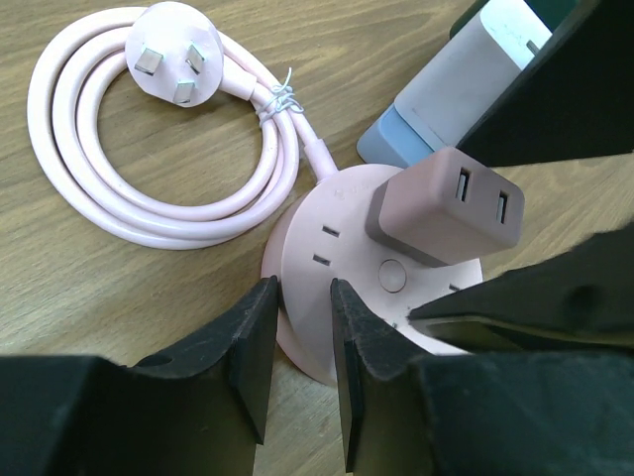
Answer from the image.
Q1. Gripper aimed at the round pink power strip, within 20 millimeters? Yes or no?
A1. yes

Q2. In the photo, does the plug at (446, 210) appear to the left of the hand? Yes or no?
A2. no

Q3. Tell me the sideways offset of the white adapter at (434, 111) relative to the end effector.
A3. 58 millimeters right

Q4. Depth to the white adapter at (434, 111), please.
A4. 176 millimeters

